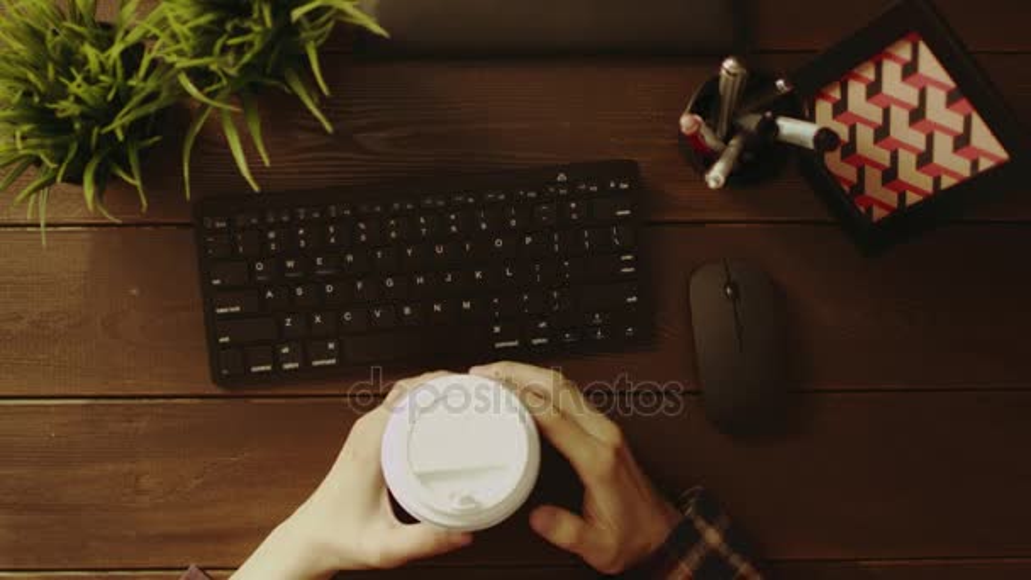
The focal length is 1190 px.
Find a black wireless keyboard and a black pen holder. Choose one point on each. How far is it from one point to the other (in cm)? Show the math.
Black wireless keyboard: at (423, 273), depth: about 75.2 cm
Black pen holder: at (755, 150), depth: about 75.4 cm
Difference across the image: about 22.5 cm
Depth difference = 75.4 - 75.2 = 0.2 cm
Total distance = sqrt(difference across the image^2 + depth difference^2) = sqrt(22.5^2 + 0.2^2) = 22.5 cm
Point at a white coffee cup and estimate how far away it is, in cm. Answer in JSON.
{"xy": [460, 453], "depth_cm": 65.9}
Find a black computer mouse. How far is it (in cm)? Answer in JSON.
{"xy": [740, 346], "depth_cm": 75.2}
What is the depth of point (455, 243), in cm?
75.4
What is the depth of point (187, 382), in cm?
76.2
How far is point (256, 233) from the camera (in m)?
0.750
